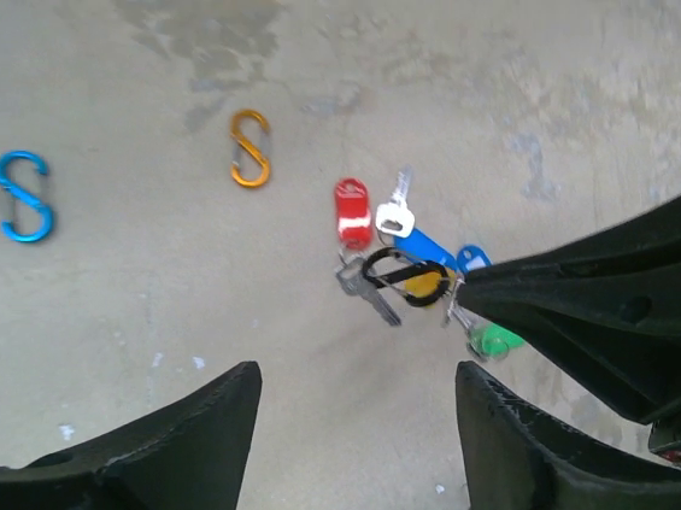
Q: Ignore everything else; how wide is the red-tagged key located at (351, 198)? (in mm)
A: 22 mm
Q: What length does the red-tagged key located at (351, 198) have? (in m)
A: 0.049 m
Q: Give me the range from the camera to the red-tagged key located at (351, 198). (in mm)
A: 307 mm
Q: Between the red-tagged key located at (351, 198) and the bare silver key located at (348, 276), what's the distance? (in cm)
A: 5.2 cm
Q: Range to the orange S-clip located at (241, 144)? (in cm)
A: 29.1 cm
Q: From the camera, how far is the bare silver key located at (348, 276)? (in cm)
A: 29.9 cm
